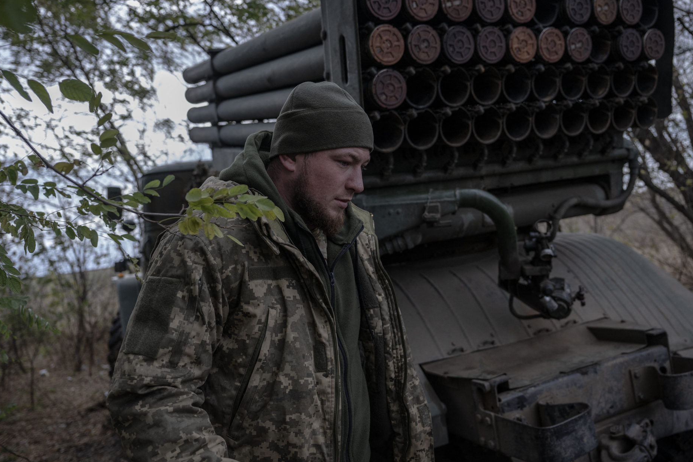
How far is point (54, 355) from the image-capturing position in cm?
967

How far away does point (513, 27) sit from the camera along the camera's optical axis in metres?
3.72

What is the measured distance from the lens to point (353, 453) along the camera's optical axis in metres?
2.44

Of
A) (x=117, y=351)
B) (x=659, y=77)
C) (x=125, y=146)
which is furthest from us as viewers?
(x=125, y=146)

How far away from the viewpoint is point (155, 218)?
20.5 ft

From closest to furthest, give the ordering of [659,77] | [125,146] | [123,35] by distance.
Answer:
[123,35], [659,77], [125,146]

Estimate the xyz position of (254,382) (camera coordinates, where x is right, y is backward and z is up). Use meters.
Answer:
(-0.28, -2.18, -0.47)

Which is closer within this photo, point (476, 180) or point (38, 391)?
point (476, 180)

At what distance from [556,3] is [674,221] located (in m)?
7.49

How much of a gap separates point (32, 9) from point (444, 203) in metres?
2.65

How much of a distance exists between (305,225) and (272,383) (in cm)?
54

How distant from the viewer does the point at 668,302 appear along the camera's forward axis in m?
4.34

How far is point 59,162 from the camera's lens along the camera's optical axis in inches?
87.1

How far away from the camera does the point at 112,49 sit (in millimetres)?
8524

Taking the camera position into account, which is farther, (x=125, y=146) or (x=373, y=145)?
(x=125, y=146)

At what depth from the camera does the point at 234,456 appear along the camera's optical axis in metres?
2.20

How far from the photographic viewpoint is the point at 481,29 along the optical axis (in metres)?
3.60

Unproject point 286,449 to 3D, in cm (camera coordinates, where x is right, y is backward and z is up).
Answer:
(-19, -219, -69)

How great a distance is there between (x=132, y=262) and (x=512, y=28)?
92.6 inches

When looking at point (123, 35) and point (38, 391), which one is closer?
point (123, 35)

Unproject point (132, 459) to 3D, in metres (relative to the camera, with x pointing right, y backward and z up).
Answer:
(-0.58, -1.93, -0.62)

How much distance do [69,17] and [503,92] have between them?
5.63 metres

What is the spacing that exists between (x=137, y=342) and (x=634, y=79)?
344 cm
